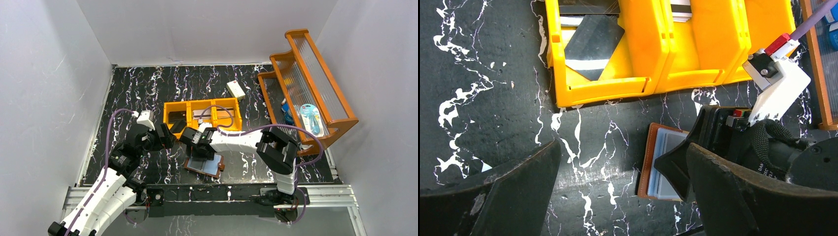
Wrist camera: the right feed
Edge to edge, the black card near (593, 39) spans 5.4 centimeters.
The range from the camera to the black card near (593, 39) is 27.2 centimeters.
